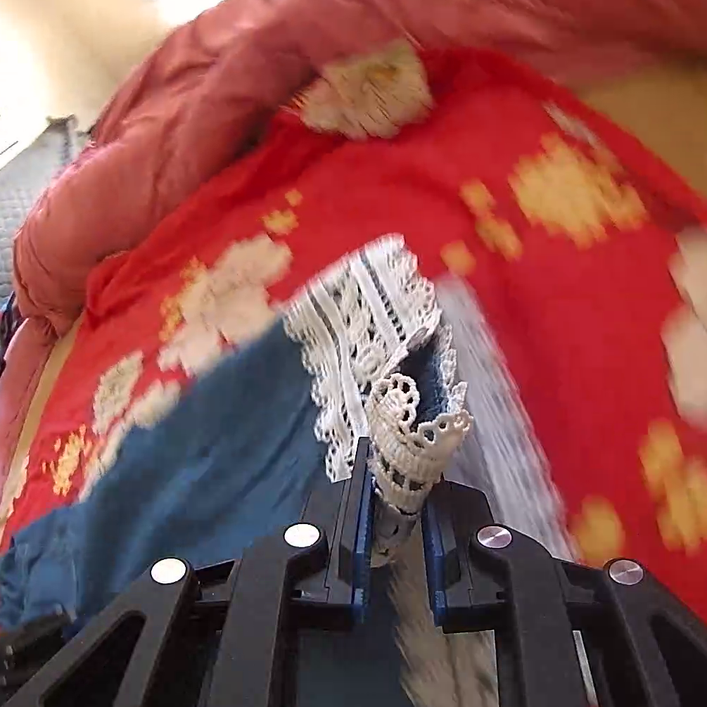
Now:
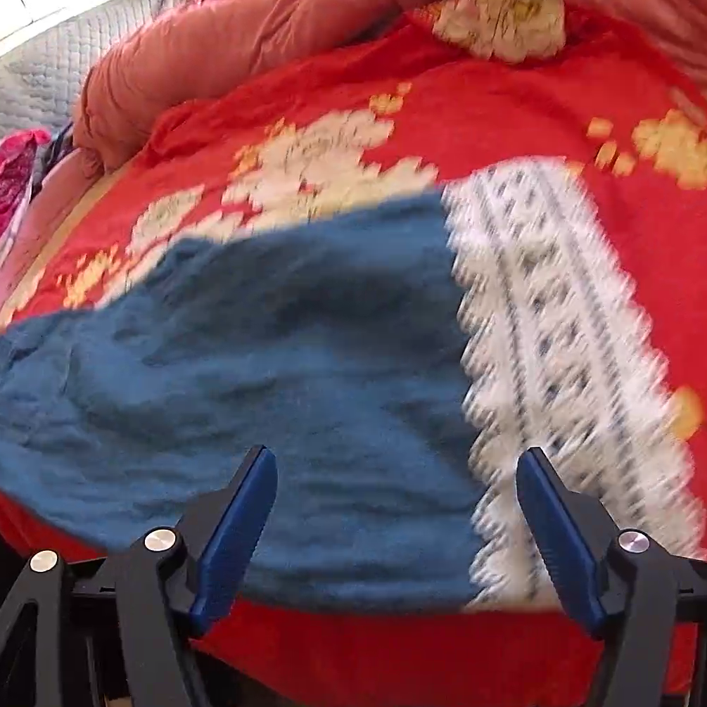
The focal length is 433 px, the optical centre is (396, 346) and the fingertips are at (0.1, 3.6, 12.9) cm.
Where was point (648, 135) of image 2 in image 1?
[529, 182]
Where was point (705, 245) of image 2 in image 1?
[606, 309]
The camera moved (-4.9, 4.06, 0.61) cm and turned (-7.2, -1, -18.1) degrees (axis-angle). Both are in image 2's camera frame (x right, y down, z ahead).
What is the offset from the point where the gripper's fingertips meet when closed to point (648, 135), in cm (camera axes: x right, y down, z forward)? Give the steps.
Same point in image 1: (529, 182)
Lens distortion: too large to triangulate
Depth ~ 22.5 cm
Right of the camera ~ 16.6 cm
Down from the camera ~ -13.9 cm
Offset = (right, down, depth) - fingertips = (16.6, -13.9, 22.5) - (0.1, 3.6, 12.9) = (16.5, -17.5, 9.6) cm
Would the fingertips close on that exact spot? no
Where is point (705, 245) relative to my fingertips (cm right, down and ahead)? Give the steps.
Same point in image 1: (606, 309)
Lens distortion: too large to triangulate
Depth ~ 16.1 cm
Right of the camera ~ 14.6 cm
Down from the camera ~ -4.7 cm
Offset = (right, down, depth) - fingertips = (14.6, -4.7, 16.1) - (0.1, 3.6, 12.9) = (14.5, -8.3, 3.2) cm
Would the fingertips close on that exact spot? no
